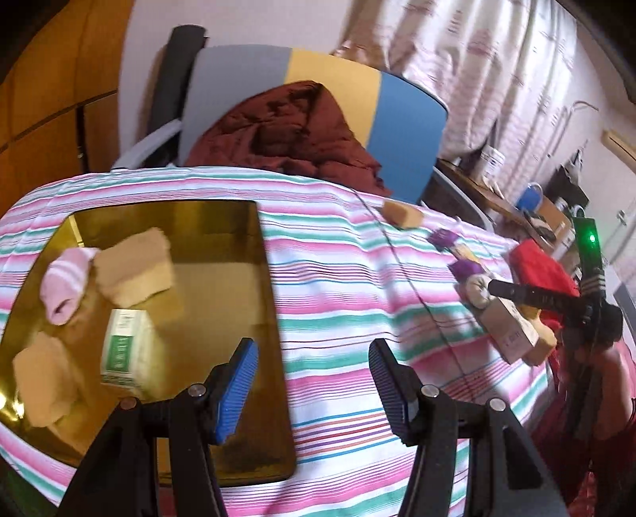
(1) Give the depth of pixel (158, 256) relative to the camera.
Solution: 19.6 cm
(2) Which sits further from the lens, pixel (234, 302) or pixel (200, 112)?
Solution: Pixel (200, 112)
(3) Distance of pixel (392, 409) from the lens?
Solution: 7.8 cm
